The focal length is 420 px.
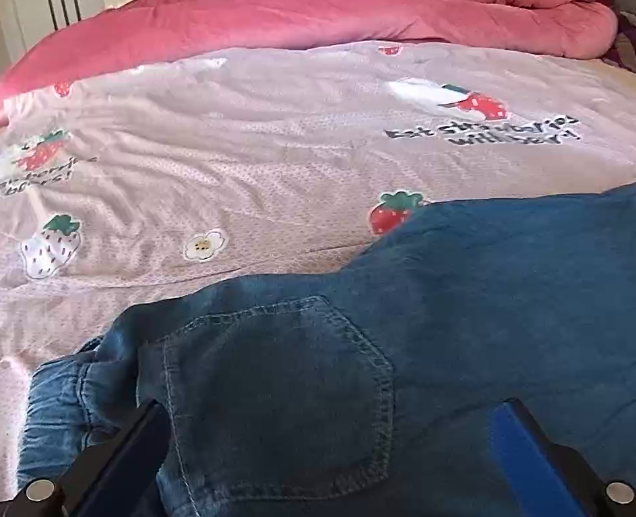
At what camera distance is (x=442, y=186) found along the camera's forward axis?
34.7 centimetres

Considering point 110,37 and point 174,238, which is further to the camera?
point 110,37

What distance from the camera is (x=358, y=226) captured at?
12.28 inches

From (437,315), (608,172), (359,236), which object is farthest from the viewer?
(608,172)

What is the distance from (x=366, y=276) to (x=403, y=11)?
27.61 inches

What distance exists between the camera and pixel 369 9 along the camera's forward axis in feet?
2.27

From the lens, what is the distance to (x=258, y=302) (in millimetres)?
210

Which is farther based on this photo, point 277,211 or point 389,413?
point 277,211

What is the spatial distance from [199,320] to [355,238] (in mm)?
140

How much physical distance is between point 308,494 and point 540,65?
779 millimetres

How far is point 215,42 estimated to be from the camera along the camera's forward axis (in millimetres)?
677

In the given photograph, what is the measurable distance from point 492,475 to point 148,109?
57.5 centimetres

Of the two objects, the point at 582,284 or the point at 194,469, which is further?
the point at 582,284

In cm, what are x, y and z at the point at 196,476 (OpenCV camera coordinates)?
(-4.6, 7.9, 13.3)

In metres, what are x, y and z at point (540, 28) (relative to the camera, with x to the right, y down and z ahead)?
(0.531, -0.574, 0.792)

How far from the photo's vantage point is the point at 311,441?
0.536ft

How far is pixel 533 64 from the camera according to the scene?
62.7 centimetres

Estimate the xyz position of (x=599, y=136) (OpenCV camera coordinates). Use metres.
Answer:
(0.343, -0.159, 0.410)

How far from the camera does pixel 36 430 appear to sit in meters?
0.14

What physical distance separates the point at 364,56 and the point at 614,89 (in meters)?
0.46

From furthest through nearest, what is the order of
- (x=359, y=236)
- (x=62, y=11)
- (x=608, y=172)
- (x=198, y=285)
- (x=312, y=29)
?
(x=62, y=11) → (x=312, y=29) → (x=608, y=172) → (x=359, y=236) → (x=198, y=285)

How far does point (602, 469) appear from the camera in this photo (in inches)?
5.69

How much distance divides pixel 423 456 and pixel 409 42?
30.77 inches
